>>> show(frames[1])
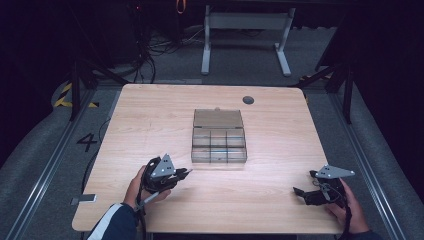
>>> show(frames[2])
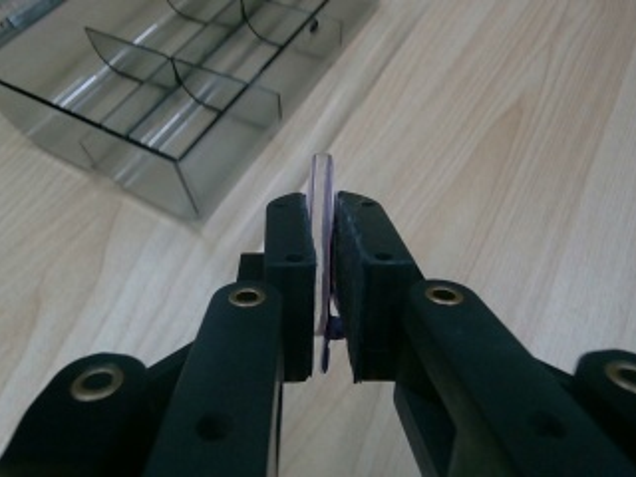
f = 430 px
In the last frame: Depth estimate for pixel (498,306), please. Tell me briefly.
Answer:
Looks like 164 millimetres.
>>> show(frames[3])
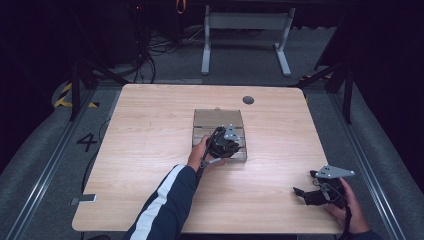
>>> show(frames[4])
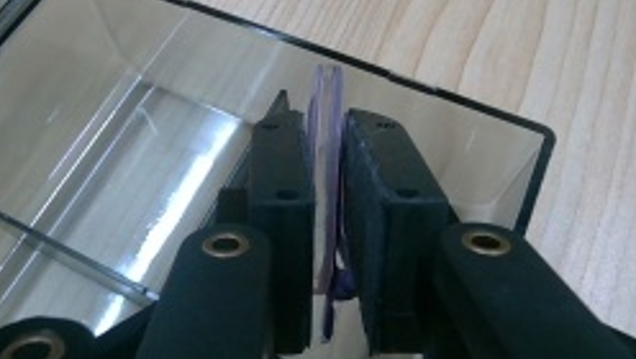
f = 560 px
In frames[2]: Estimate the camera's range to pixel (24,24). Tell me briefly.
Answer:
Its depth is about 192 millimetres.
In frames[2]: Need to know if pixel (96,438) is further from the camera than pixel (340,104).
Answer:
No
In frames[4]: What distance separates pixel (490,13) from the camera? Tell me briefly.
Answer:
I'd estimate 187 millimetres.
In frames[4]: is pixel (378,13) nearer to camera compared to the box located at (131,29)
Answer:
No
